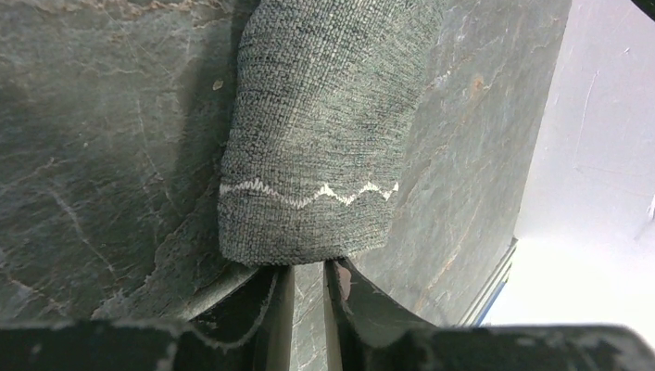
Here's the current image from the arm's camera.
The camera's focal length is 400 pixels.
> how far away is pixel (592, 182) from the camera in this shot
Measure in metres.
about 0.514 m
> Which is closer to the camera if you compare pixel (296, 46) and pixel (443, 31)?
pixel (296, 46)
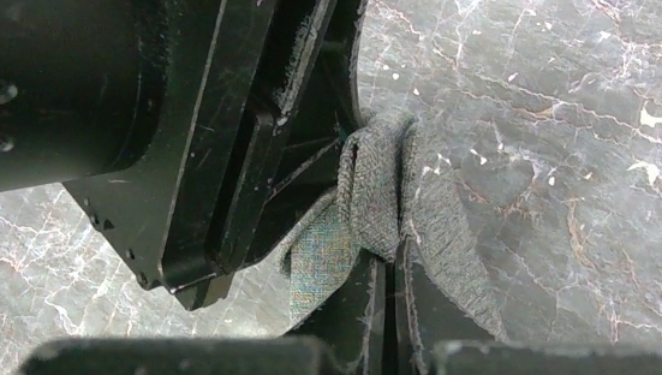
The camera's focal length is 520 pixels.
> how far away is pixel (561, 172) from the camera in this shot
Measure in metres.
about 0.218 m
> Which is closer to the camera if you compare pixel (435, 65) and pixel (207, 228)?
pixel (207, 228)
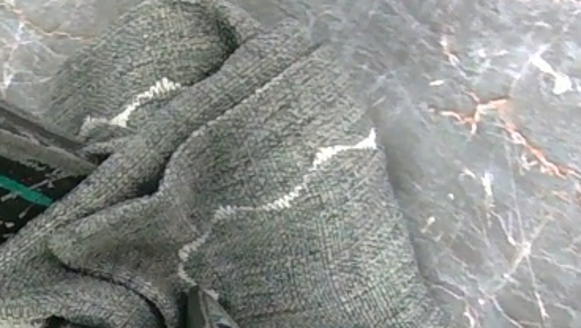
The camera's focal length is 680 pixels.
> how far away is pixel (572, 191) from the camera in this shot
Measure in metres.
about 0.163 m
> Which is closer to the camera if you compare pixel (16, 158) and pixel (207, 204)?
pixel (16, 158)
